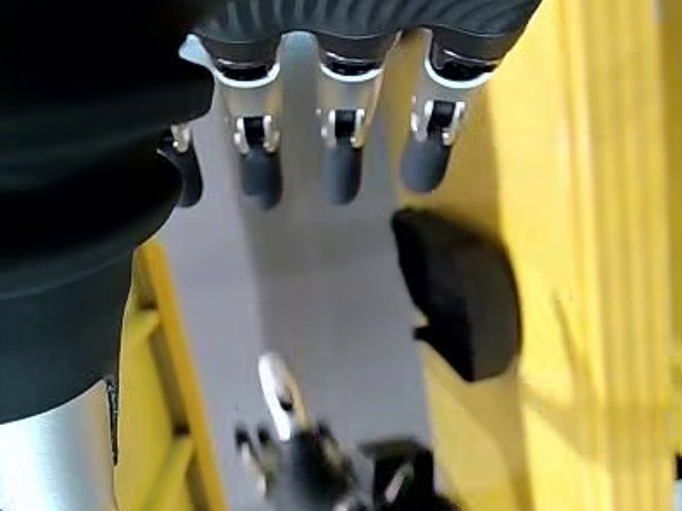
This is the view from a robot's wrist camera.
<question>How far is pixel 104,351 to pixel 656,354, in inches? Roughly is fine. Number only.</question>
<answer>10</answer>
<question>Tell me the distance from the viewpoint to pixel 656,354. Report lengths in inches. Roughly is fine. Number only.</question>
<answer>10</answer>
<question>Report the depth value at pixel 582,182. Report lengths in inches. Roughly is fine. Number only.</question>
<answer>9</answer>
